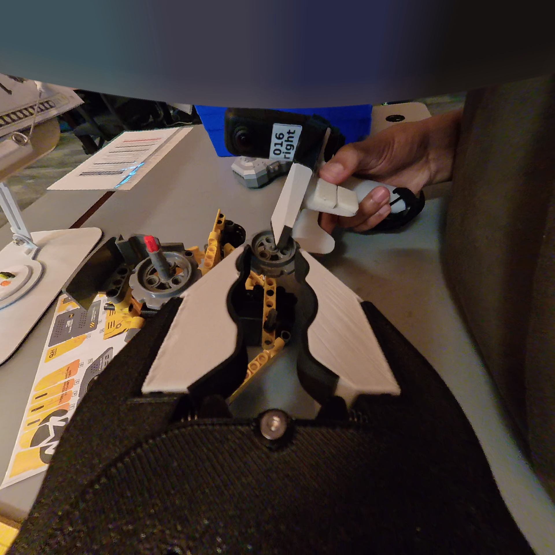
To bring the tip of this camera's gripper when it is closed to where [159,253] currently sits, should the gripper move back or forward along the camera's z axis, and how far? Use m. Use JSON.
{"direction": "back", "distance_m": 0.026}

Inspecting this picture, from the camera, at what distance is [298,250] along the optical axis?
131 millimetres

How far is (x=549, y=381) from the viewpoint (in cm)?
12.3

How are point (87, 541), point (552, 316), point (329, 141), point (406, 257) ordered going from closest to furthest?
1. point (87, 541)
2. point (552, 316)
3. point (329, 141)
4. point (406, 257)

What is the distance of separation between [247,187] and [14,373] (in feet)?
1.177

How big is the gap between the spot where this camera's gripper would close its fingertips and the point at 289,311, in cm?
4.7

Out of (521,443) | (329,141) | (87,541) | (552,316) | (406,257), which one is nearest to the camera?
(87,541)

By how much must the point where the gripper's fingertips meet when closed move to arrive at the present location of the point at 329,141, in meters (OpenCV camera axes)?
(0.051, -0.120, 0.077)

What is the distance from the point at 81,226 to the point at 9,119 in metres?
0.177

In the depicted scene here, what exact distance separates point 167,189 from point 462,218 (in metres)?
0.434

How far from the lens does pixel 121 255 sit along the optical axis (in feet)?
0.493

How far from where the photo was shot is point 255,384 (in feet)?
0.638

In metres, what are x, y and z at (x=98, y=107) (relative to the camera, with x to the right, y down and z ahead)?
(-1.292, -1.223, 1.677)

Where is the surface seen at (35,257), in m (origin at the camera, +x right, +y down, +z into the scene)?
(-0.356, -0.029, 0.342)

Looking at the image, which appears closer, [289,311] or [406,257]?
[289,311]

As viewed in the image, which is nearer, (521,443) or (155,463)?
(155,463)

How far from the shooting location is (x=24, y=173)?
261.1 cm

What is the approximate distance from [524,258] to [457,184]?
0.336 ft

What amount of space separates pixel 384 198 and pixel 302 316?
0.433 feet

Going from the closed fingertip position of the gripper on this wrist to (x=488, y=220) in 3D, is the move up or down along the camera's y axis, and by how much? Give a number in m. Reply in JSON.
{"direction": "up", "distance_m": 0.028}

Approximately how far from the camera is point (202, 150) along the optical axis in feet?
1.638

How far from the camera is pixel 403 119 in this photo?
451 millimetres

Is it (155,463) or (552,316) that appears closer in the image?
(155,463)

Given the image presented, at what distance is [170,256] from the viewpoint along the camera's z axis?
0.148 meters

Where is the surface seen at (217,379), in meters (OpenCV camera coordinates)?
(-0.017, 0.029, 0.067)

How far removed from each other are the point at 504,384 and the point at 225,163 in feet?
1.596

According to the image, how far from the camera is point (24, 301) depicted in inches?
11.39
